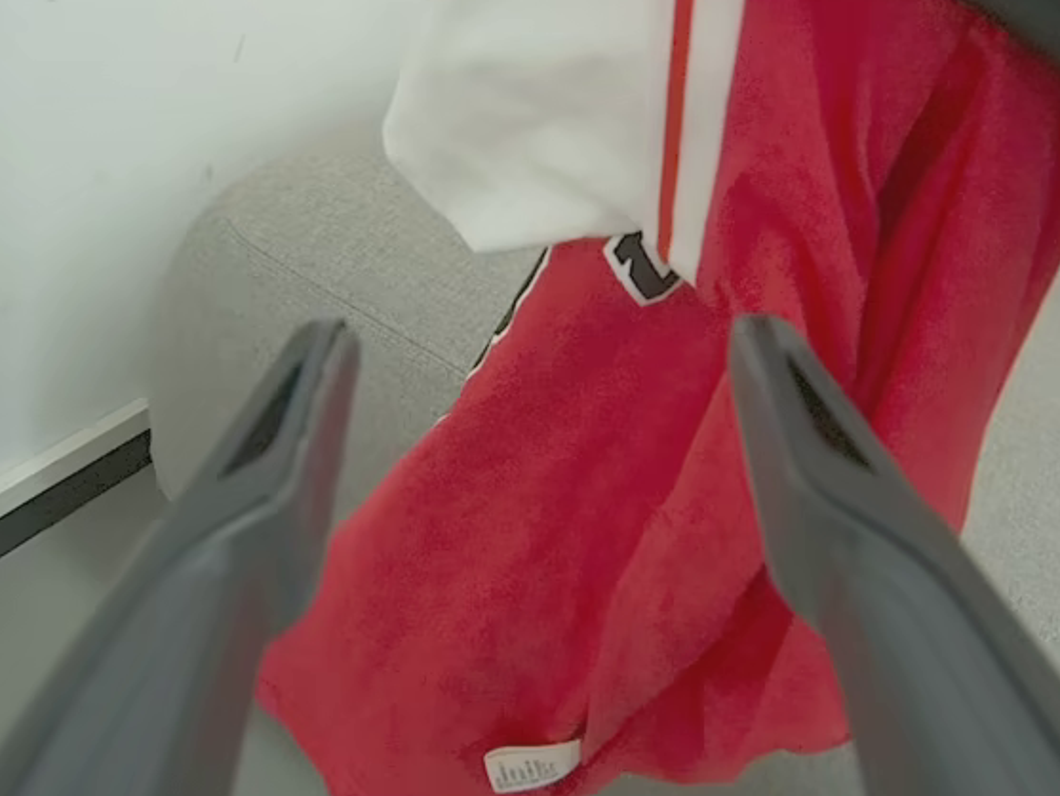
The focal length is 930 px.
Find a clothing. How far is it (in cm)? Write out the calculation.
Pixel: (703, 84)
Edges: (428, 19), (1045, 285)
Apparent span = √((1045 − 428)² + (285 − 19)²) = 672 px
Physical span ≈ 14.2 cm
Depth = focal length × physical span ÷ apparent span = 930 × 14.2 ÷ 672 = 19.7 cm
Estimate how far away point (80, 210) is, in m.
0.642
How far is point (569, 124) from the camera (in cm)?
20.8
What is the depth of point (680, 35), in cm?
18.5
